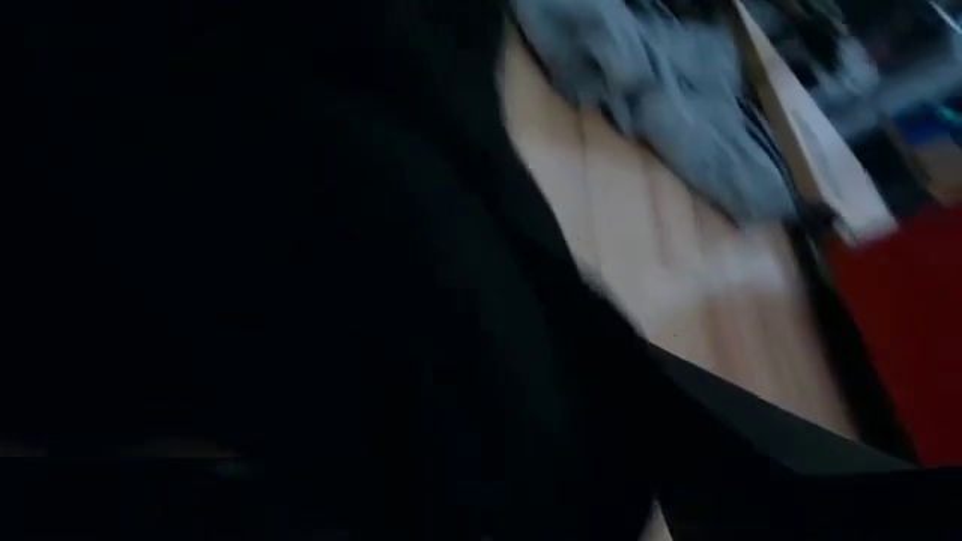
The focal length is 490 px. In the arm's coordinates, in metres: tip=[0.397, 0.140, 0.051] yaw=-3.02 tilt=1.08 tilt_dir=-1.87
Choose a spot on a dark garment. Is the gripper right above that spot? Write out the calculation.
Dark garment: at (212, 223)
Going straight down, the gripper lands at: (396, 418)
Gap right in the picture ≈ -0.066 m
Gap up in the picture ≈ 0.038 m
Picture right, in the arm's axes = (cos(yaw), sin(yaw)) = (cos(-3.02), sin(-3.02)) = (-0.993, -0.121)
Picture up, in the arm's axes = (-sin(yaw), cos(yaw)) = (0.121, -0.993)
Move = gap right × picture right + gap up × picture up = -0.066 × (-0.993, -0.121) + 0.038 × (0.121, -0.993) = (0.070, -0.030) m
New position = tip + move = (0.397, 0.140) + (0.070, -0.030) = (0.467, 0.110) m
Length of the move = √(0.070² + (-0.030)²) = 0.076 m
Lined up (within 0.02 m)? 0.076 ≥ 0.02, so no
